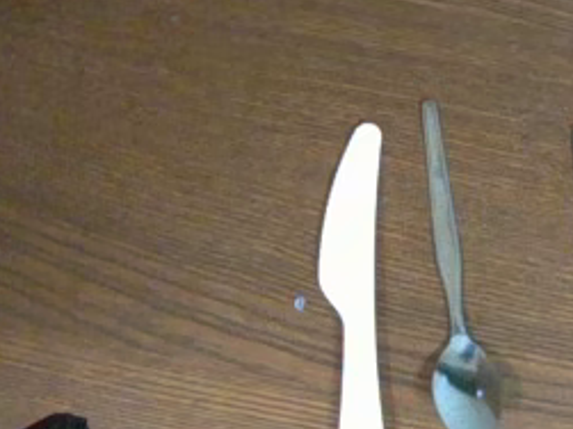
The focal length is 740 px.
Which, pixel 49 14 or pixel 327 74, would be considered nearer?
pixel 327 74

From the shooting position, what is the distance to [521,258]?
0.294 m

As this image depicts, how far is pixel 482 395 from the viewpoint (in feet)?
0.943

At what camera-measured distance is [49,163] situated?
0.336 meters

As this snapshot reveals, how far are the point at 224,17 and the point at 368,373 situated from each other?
16.4 cm

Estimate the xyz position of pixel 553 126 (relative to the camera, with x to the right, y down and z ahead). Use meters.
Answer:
(0.113, -0.037, 0.300)

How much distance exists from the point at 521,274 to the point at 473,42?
103mm

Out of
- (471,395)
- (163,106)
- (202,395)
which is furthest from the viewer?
(163,106)

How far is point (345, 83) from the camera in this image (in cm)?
31.9

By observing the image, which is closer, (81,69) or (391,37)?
(391,37)

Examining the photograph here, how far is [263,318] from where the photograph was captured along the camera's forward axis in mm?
310

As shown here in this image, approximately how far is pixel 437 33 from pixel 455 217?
0.269 ft

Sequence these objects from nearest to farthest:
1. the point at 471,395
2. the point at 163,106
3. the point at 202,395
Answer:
the point at 471,395, the point at 202,395, the point at 163,106

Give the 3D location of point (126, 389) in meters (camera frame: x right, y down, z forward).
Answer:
(-0.060, 0.069, 0.315)

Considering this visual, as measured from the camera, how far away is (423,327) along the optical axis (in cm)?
29.7

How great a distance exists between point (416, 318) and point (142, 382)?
11.1 centimetres

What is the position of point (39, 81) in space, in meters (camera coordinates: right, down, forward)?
(-0.102, -0.057, 0.343)

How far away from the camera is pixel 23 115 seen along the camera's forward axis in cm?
34.2

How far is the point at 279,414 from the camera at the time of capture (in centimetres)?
30.2

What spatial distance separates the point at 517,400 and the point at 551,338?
0.028 meters

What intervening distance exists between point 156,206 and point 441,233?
11.8cm

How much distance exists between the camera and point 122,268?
0.323 m

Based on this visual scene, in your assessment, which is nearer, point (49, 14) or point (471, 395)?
point (471, 395)
